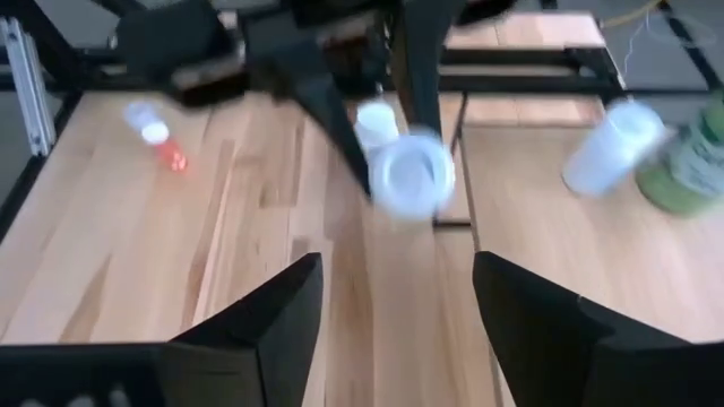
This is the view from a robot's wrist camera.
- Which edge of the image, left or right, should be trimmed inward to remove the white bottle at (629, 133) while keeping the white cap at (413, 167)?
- right
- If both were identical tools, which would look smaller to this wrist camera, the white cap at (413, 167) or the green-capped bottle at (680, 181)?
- the green-capped bottle
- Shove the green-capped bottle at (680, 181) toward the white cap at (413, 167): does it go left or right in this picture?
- left
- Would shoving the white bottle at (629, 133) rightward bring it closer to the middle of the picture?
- no
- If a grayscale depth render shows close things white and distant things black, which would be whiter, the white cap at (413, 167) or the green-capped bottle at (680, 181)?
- the white cap
